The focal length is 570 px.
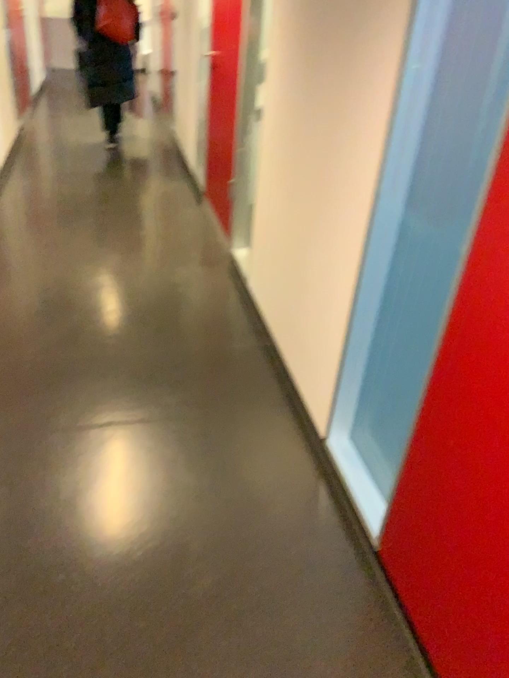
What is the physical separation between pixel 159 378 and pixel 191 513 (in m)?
0.74

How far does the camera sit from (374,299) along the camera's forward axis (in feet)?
5.73

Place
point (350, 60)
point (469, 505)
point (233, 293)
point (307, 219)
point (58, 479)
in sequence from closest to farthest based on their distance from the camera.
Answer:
point (469, 505) < point (350, 60) < point (58, 479) < point (307, 219) < point (233, 293)

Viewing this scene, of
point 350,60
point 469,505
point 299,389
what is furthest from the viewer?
point 299,389

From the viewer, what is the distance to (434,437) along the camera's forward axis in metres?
1.32

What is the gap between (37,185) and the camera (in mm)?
4531

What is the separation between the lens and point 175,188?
4.76m

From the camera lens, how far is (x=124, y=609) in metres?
1.54

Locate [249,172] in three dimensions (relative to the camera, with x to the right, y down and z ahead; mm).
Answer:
(-22, -819, 2916)

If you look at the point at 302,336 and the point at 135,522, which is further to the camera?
the point at 302,336

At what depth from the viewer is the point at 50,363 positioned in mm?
2488

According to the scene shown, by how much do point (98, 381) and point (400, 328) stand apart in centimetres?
133

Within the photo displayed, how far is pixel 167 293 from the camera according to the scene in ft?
10.2

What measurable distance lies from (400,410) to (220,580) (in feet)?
2.36

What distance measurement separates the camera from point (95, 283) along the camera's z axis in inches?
124

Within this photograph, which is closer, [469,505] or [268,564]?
[469,505]

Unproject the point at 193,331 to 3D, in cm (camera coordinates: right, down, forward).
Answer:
(-30, 0, 281)

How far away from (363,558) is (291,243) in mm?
1188

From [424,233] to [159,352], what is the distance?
146 centimetres

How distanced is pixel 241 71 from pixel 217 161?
2.20ft

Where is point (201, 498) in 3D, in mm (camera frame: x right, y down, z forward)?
(-174, 558, 1904)

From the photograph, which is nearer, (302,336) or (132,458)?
(132,458)

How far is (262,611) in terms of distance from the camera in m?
1.58
